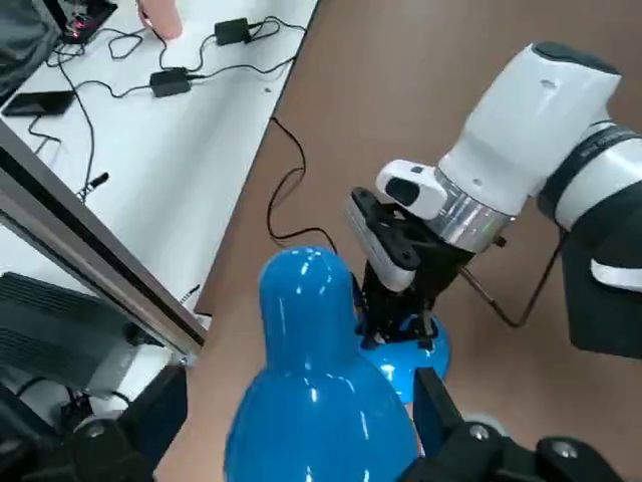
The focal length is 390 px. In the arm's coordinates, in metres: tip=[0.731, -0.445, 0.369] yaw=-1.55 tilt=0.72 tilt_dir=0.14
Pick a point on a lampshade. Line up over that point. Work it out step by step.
Lampshade: at (321, 411)
Where the gripper would land: (313, 391)
Offset right in the image ≈ 0.004 m
Offset up in the image ≈ -0.009 m
Image right, in the arm's axes = (cos(yaw), sin(yaw)) = (cos(-1.55), sin(-1.55)) = (0.021, -1.000)
Image up, in the arm's axes = (-sin(yaw), cos(yaw)) = (1.000, 0.021)
Move = offset right × image right + offset up × image up = 0.004 × (0.021, -1.000) + (-0.009) × (1.000, 0.021) = (-0.009, -0.004) m
Target = tip + move = (0.731, -0.445) + (-0.009, -0.004) = (0.722, -0.449) m
Length of the move = √((-0.009)² + (-0.004)²) = 0.010 m
Lined up to begin with (within 0.02 m)? 0.010 < 0.02, so yes
